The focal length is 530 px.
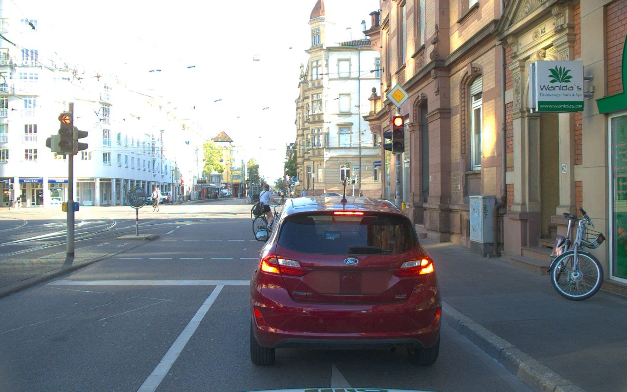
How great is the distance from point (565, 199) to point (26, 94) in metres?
65.1

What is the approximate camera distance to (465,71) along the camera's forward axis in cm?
1351

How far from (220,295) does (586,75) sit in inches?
245

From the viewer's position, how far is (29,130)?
202 feet

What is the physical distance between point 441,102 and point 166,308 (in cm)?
1012

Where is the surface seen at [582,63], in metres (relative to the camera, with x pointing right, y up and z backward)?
(3.87, 1.81, -7.73)

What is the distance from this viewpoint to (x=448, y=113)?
1463 cm

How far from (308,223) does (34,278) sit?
21.4 ft

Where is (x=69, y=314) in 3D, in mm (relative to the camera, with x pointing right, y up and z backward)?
(-3103, -1444, -6556)

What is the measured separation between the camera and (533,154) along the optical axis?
10.2 metres

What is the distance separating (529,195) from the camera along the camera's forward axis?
33.5 ft

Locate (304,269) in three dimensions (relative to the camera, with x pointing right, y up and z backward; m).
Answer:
(-0.12, -0.59, -4.27)

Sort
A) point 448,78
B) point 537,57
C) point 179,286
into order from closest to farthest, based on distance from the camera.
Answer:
point 179,286
point 537,57
point 448,78

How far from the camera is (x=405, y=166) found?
19928 millimetres

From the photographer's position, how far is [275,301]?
424cm

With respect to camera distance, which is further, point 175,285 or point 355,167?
point 355,167

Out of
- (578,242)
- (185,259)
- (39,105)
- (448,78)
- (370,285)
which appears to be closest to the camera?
(370,285)

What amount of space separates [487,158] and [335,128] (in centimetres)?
5114

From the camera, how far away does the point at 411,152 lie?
17921mm

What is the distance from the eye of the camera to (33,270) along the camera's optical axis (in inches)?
375

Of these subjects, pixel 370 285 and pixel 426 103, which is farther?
pixel 426 103

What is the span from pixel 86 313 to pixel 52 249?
26.8 ft

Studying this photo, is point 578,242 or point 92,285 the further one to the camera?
point 92,285
